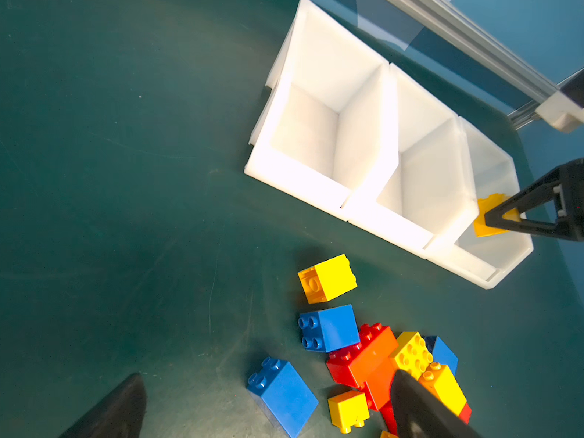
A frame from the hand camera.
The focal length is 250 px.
axial distance tip to the yellow lego at (329, 280)	116 millimetres
the yellow brick at (437, 379) L/R of the fingertips	right
fingertip offset to the blue brick at (285, 398)	right: 12 millimetres, down: 94 millimetres, forward: 43 millimetres
the yellow brick at (437, 379) forward distance from tips along the gripper's axis	90 millimetres
